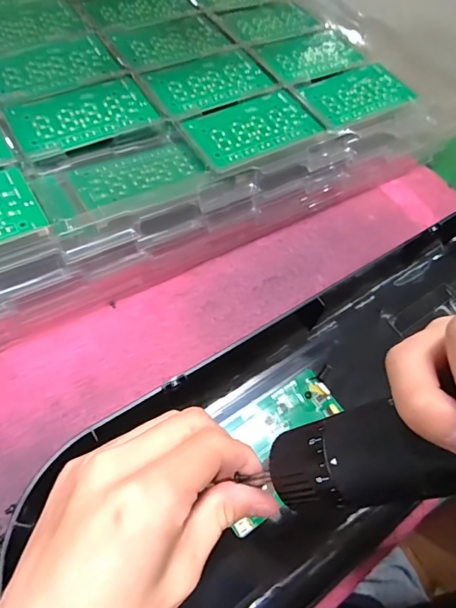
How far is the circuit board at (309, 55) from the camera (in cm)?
42.3
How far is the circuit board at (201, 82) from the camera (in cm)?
38.5
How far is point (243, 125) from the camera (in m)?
0.354
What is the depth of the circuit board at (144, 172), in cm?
33.0
